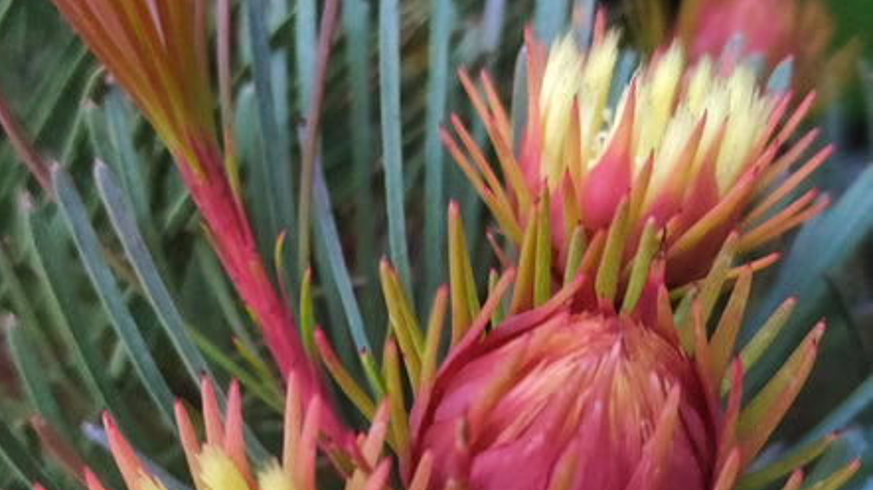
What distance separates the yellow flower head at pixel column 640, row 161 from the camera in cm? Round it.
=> 12
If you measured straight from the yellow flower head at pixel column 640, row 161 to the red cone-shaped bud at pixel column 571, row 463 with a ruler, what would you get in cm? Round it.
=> 4
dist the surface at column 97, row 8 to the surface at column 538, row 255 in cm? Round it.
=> 4
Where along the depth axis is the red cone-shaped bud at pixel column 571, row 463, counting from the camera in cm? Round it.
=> 10
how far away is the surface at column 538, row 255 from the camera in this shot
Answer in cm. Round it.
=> 11
